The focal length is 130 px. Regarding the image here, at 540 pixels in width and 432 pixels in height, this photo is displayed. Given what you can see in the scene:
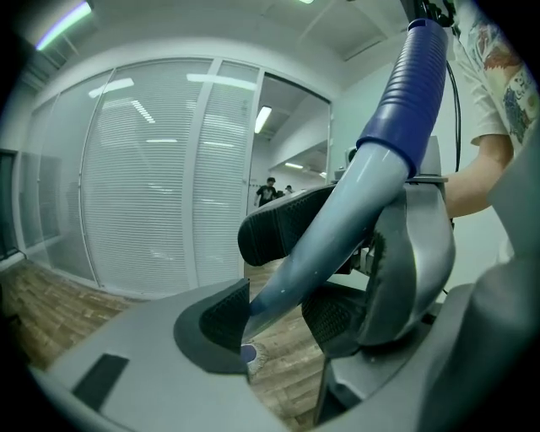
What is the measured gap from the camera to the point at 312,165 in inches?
211.99

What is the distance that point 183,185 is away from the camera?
2.809ft

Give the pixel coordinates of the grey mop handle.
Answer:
(337, 228)

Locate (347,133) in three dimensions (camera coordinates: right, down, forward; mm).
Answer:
(748, -819, 1041)

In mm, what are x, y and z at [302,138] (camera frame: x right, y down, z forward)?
(681, -1735, 2591)

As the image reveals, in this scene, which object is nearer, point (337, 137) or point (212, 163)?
point (212, 163)

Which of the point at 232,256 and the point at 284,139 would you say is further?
the point at 284,139

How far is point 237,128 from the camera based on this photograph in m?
0.921

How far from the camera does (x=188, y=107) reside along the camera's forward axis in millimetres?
740

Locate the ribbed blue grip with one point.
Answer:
(412, 85)

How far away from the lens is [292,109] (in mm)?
2789

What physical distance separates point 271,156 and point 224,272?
4.394m

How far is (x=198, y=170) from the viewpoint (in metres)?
0.884

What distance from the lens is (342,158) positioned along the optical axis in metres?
1.126

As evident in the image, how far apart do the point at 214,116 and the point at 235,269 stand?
1.352 metres

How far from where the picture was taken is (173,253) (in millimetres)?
902

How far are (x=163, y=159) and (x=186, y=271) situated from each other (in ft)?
3.138

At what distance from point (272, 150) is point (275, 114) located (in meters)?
1.380
